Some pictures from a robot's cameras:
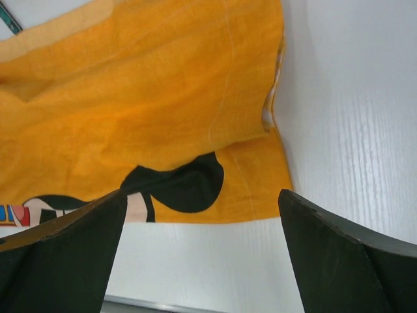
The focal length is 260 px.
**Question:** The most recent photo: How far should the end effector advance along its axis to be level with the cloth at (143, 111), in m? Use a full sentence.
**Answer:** Along where the gripper points, the separation between its tips and the cloth at (143, 111) is 0.152 m.

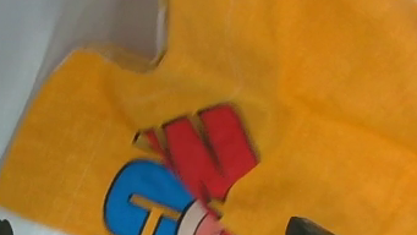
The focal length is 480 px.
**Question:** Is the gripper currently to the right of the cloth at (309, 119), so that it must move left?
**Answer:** no

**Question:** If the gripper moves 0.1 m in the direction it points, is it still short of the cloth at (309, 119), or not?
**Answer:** yes

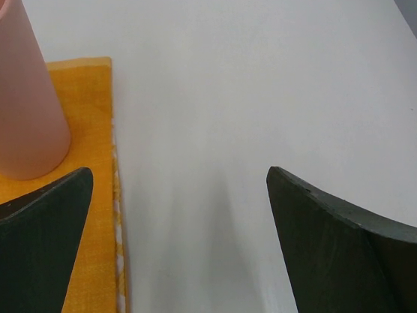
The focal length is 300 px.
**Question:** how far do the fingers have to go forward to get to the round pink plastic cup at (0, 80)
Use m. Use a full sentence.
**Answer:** In the pointing direction, the distance still to close between the jaws and the round pink plastic cup at (0, 80) is 0.023 m.

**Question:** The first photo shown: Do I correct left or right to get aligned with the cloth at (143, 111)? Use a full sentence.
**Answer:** Measured against the claw, the cloth at (143, 111) lies left.

